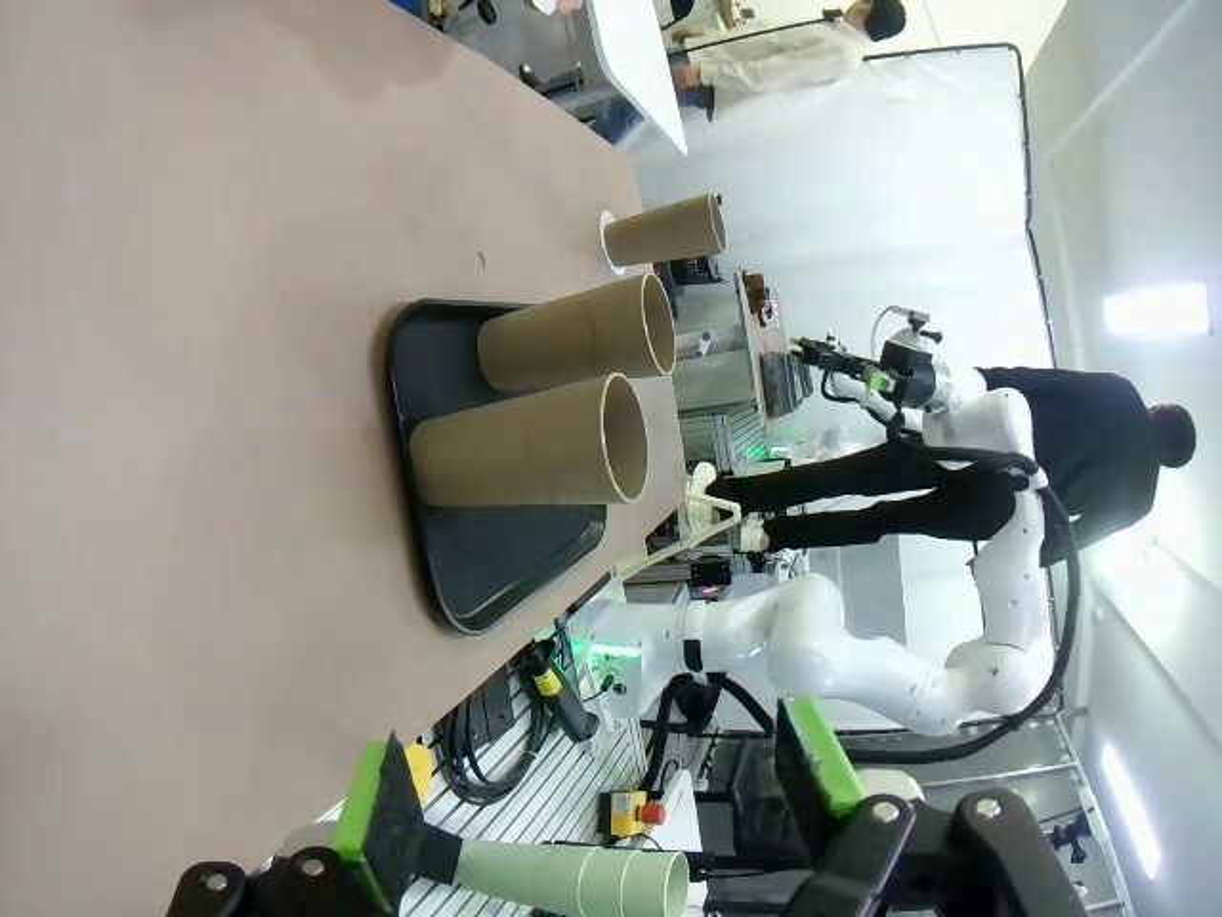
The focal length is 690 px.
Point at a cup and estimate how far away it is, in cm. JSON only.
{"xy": [617, 325], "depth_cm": 51.3}
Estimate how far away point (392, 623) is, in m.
0.44
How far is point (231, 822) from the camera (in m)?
0.29
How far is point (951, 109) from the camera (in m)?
2.38
